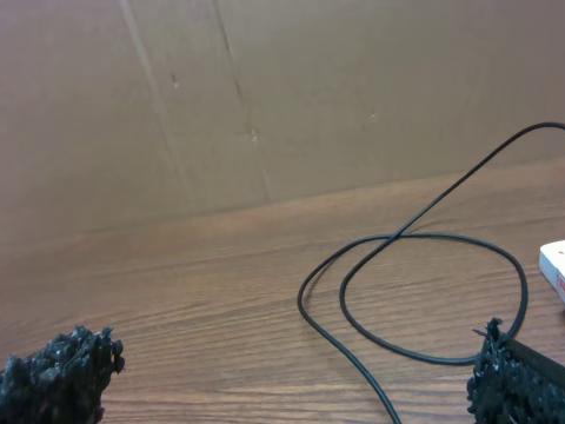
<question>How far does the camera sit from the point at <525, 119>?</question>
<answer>The camera is 541mm from the point at <525, 119>.</answer>
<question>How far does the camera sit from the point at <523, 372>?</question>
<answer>The camera is 75mm from the point at <523, 372>.</answer>
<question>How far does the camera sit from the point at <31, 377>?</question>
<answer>The camera is 70mm from the point at <31, 377>.</answer>
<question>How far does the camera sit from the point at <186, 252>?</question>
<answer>The camera is 572mm from the point at <186, 252>.</answer>
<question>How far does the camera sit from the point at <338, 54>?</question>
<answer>The camera is 549mm from the point at <338, 54>.</answer>
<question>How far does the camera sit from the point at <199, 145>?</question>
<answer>The camera is 644mm from the point at <199, 145>.</answer>
